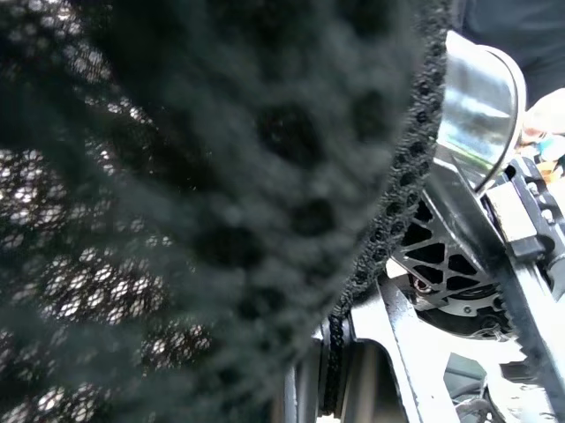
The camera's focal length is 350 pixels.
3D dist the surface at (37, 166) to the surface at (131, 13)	3.9 cm
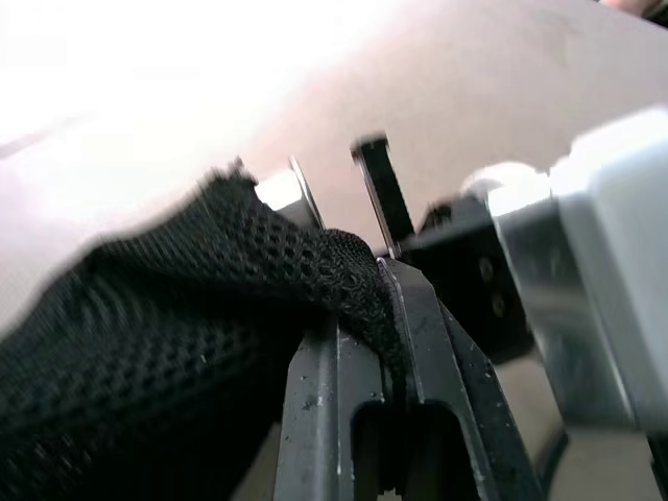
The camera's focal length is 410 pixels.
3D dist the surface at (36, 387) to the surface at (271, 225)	4.9 cm
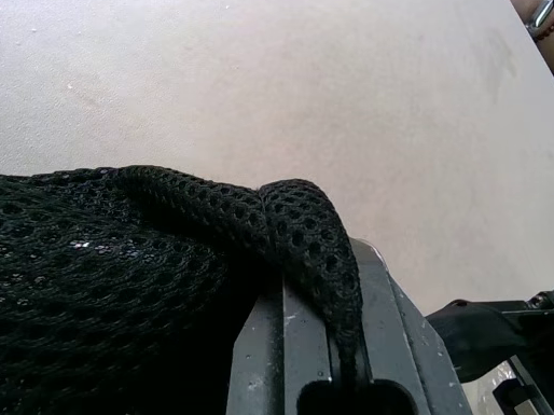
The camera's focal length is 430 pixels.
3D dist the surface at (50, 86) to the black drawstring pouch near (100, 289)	11.0 cm
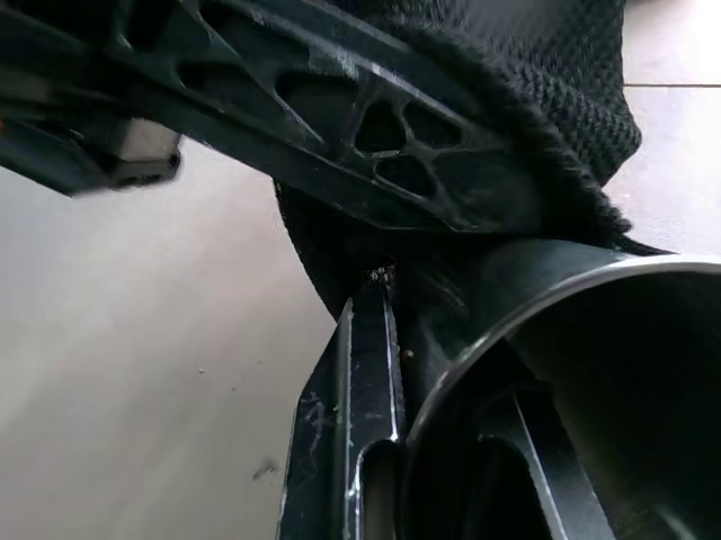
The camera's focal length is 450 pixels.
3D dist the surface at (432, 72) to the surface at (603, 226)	3.6 cm
